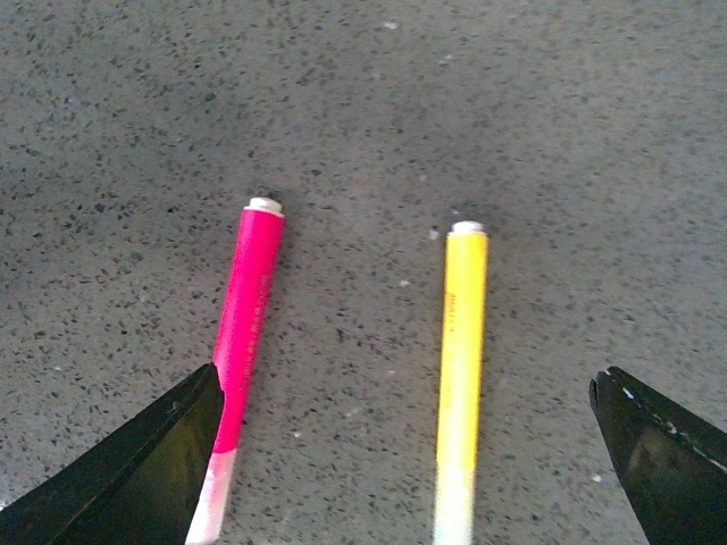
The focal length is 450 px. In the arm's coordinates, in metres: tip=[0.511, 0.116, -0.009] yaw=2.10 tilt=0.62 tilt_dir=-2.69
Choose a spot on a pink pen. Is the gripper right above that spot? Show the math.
Pink pen: pixel (244, 329)
Where the gripper would land: (369, 352)
Gap right in the image ≈ -0.047 m
Gap up in the image ≈ 0.008 m
Image right, in the arm's axes = (cos(yaw), sin(yaw)) = (cos(2.10), sin(2.10)) = (-0.505, 0.863)
Image up, in the arm's axes = (-sin(yaw), cos(yaw)) = (-0.863, -0.505)
Move = gap right × image right + gap up × image up = -0.047 × (-0.505, 0.863) + 0.008 × (-0.863, -0.505) = (0.017, -0.045) m
Target = tip + move = (0.511, 0.116) + (0.017, -0.045) = (0.528, 0.071) m
Length of the move = √(0.017² + (-0.045)²) = 0.048 m
Lined up (within 0.02 m)? 0.048 ≥ 0.02, so no
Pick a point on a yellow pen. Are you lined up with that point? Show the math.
Yellow pen: pixel (460, 353)
Where the gripper would land: (369, 352)
Gap right in the image ≈ 0.035 m
Gap up in the image ≈ 0.000 m
Image right, in the arm's axes = (cos(yaw), sin(yaw)) = (cos(2.10), sin(2.10)) = (-0.505, 0.863)
Image up, in the arm's axes = (-sin(yaw), cos(yaw)) = (-0.863, -0.505)
Move = gap right × image right + gap up × image up = 0.035 × (-0.505, 0.863) + 0.000 × (-0.863, -0.505) = (-0.018, 0.030) m
Target = tip + move = (0.511, 0.116) + (-0.018, 0.030) = (0.493, 0.146) m
Length of the move = √((-0.018)² + 0.030²) = 0.035 m
Lined up (within 0.02 m)? 0.035 ≥ 0.02, so no
